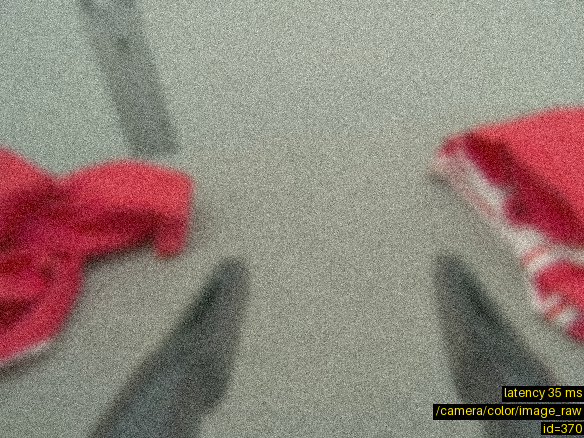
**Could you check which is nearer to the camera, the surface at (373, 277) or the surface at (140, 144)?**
The surface at (373, 277)

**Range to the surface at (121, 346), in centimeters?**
24.1 cm

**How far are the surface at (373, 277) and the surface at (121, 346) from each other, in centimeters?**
13.7 cm

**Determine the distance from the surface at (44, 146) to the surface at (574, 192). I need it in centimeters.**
74.9 cm

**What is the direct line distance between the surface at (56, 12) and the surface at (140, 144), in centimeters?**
20.9 cm

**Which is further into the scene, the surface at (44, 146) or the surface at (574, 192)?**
The surface at (44, 146)

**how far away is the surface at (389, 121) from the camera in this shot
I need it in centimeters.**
76.1 cm

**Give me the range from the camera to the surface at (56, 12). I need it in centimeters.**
65.8 cm

